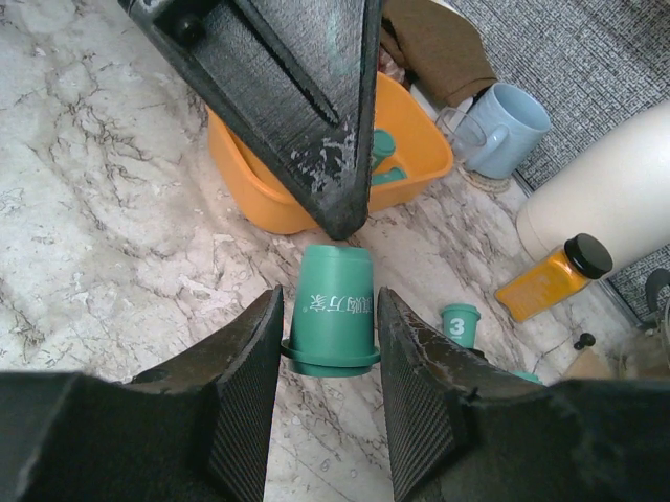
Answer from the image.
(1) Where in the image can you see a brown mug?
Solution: Not in this picture.
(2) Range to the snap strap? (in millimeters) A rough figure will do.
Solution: No snap strap visible.
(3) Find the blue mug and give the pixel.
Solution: x=500, y=123
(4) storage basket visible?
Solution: Yes.
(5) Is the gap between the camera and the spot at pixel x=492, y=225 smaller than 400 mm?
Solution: No.
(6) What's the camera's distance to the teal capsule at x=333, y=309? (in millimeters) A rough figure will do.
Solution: 132
